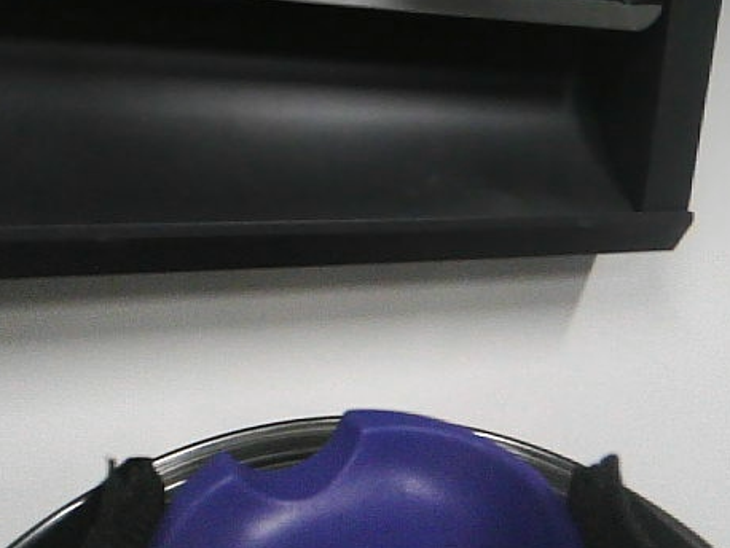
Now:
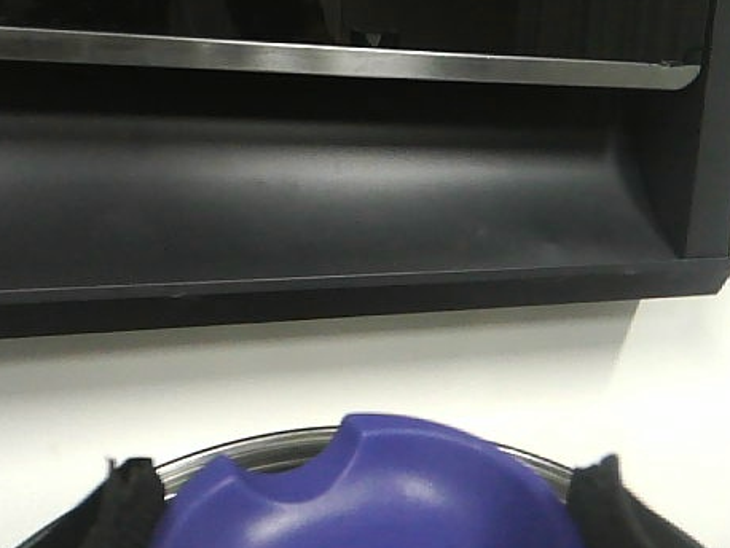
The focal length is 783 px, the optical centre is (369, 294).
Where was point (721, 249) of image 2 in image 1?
[678, 202]
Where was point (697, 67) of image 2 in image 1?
[658, 7]
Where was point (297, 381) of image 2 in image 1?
[243, 336]
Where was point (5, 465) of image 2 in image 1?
out of view
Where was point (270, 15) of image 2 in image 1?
out of view
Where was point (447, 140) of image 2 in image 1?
[401, 82]
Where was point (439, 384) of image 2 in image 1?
[392, 340]
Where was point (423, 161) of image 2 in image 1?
[376, 103]
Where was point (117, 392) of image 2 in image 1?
[47, 347]
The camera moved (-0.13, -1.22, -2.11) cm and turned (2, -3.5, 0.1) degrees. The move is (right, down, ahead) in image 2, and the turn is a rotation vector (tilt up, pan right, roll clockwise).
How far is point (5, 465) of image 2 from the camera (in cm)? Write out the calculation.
Same point in image 1: out of view, so can't triangulate
Depth by eye ~ 41.8 cm
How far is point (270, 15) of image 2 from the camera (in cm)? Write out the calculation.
Same point in image 1: out of view, so can't triangulate
Depth by eye ~ 38.9 cm
